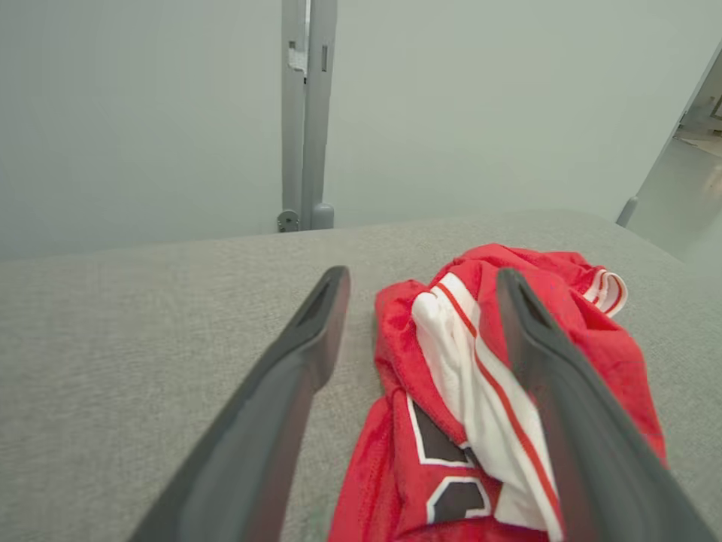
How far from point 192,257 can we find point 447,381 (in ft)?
0.763

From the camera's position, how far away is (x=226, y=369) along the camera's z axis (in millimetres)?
224

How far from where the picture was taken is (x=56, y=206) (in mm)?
541

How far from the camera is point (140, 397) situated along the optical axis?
20.6cm

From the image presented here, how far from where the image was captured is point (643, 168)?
0.957 metres

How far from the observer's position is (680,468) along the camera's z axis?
19.9 cm

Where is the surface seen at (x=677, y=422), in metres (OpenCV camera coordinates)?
(0.216, 0.105, 0.225)

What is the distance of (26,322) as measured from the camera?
241mm

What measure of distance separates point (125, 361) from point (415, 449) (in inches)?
6.73

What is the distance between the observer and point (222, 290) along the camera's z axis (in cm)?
28.2

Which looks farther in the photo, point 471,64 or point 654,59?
point 654,59

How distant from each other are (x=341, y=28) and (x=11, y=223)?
1.755 ft

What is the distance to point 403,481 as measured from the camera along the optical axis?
15.4 centimetres

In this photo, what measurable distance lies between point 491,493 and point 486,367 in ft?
0.172

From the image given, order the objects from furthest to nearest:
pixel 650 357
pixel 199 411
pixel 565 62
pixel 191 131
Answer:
pixel 565 62 > pixel 191 131 > pixel 650 357 > pixel 199 411

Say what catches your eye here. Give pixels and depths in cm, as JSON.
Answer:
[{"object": "garment", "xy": [453, 377], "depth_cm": 18.4}]

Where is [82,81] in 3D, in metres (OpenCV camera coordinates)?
(-0.340, -0.232, 0.467)

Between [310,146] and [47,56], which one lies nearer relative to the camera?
[47,56]
